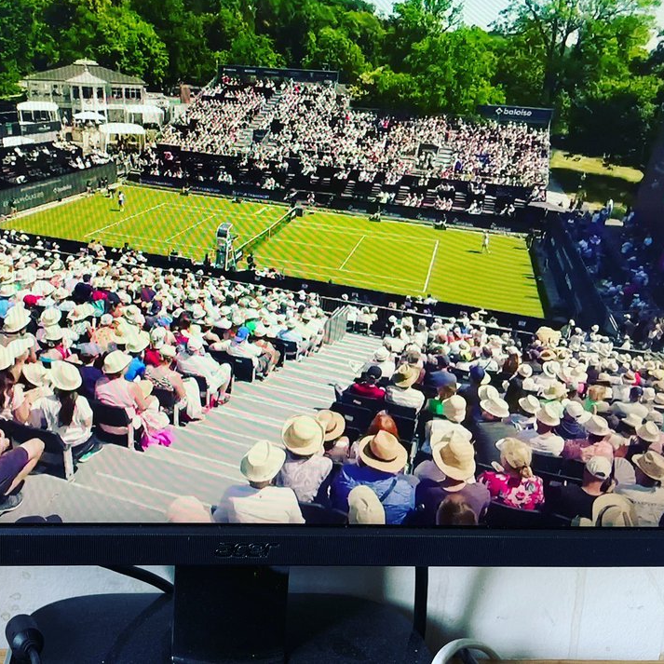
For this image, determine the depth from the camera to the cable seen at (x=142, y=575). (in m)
Roughly 0.724 m from the viewpoint.
